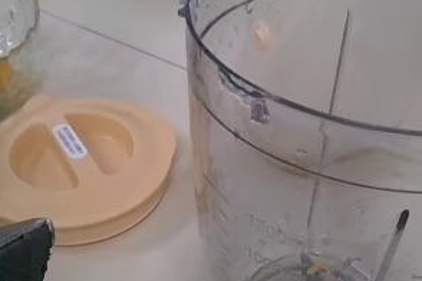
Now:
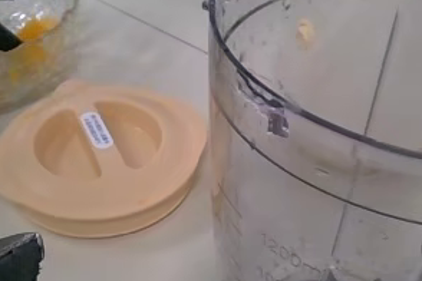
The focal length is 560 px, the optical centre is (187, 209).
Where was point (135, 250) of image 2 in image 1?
[118, 252]
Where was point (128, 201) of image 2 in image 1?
[107, 206]
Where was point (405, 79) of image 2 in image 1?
[361, 71]
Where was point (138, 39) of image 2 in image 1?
[99, 52]
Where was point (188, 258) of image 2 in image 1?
[170, 256]
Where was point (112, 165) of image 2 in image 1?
[88, 173]
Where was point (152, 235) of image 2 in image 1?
[133, 237]
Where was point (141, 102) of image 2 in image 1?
[109, 112]
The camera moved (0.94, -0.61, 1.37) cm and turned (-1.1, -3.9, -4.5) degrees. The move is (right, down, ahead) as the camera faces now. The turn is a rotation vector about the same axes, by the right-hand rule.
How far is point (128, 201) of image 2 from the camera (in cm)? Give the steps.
Match in image 1: (107, 206)
Lens distortion: small
With the camera's turn undone = (107, 206) rotated by (1.1, 3.9, 4.5) degrees = (146, 191)
Parallax in x = 146 - 128 = 18 px
Pixels from centre = 146 - 187 = -41 px
Depth = (focal length * move right - pixels from centre * move ahead) / parallax = (560 * 0.94 - (-41) * 1.37) / 18 = (526.4 - (-56.17)) / 18 = 582.57 / 18 = 32.4 cm
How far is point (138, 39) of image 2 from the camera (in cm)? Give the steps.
Match in image 1: (99, 52)
Lens distortion: small
With the camera's turn undone = (99, 52) rotated by (1.1, 3.9, 4.5) degrees = (150, 37)
Parallax in x = 150 - 138 = 12 px
Pixels from centre = 150 - 187 = -37 px
Depth = (focal length * move right - pixels from centre * move ahead) / parallax = (560 * 0.94 - (-37) * 1.37) / 12 = (526.4 - (-50.69)) / 12 = 577.09 / 12 = 48.1 cm
